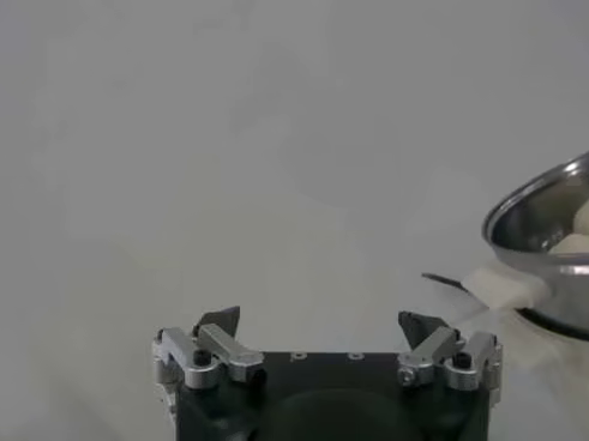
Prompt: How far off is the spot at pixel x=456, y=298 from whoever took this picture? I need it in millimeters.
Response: Approximately 663 millimeters

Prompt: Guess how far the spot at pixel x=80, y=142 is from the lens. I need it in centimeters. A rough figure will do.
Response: Approximately 61 centimeters

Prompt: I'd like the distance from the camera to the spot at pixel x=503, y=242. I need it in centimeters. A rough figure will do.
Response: Approximately 41 centimeters

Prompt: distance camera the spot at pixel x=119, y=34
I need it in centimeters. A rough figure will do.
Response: Approximately 59 centimeters

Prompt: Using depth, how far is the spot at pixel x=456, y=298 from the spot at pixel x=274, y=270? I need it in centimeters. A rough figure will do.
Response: Approximately 31 centimeters

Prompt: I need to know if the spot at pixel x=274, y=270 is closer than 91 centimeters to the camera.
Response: Yep

